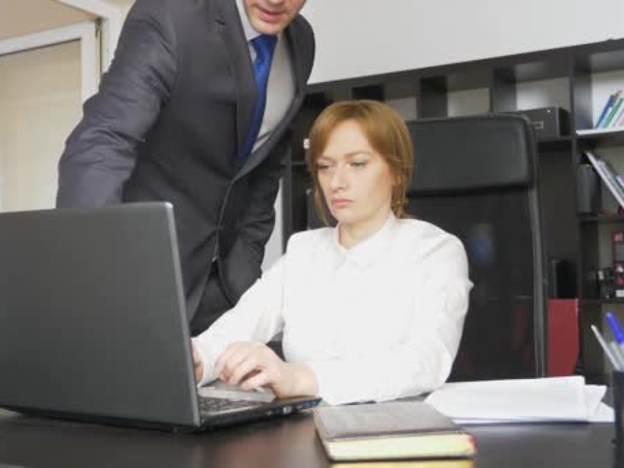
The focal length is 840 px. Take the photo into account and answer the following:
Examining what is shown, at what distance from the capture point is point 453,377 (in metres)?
1.77

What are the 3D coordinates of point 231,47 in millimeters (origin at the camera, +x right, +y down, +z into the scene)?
(-153, -357, 1607)

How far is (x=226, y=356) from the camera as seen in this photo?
41.0 inches

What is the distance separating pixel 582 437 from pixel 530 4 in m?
3.79

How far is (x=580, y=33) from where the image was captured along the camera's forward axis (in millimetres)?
4119

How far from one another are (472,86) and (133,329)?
3.81 metres

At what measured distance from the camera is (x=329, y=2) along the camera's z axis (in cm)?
484

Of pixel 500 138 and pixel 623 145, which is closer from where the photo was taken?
pixel 500 138

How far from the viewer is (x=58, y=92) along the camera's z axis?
5.30 m

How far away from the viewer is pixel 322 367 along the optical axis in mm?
1079

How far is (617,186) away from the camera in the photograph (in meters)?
3.86

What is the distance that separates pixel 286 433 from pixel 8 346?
0.33m

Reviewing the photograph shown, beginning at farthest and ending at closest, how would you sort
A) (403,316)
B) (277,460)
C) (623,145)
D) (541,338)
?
(623,145) → (541,338) → (403,316) → (277,460)

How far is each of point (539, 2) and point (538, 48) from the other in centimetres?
24

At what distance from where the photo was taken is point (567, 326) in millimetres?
2942

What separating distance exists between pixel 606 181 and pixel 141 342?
11.3ft

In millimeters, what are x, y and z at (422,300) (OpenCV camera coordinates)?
(177, 107, 1356)

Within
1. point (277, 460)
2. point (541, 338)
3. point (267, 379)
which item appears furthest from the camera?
point (541, 338)

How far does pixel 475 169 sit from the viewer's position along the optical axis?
1.82 metres

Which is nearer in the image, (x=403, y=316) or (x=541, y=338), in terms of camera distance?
(x=403, y=316)

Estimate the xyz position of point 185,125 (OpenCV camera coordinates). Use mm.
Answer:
(-248, -213, 1645)

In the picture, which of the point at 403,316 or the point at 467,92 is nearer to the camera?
the point at 403,316

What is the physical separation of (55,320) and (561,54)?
347 cm
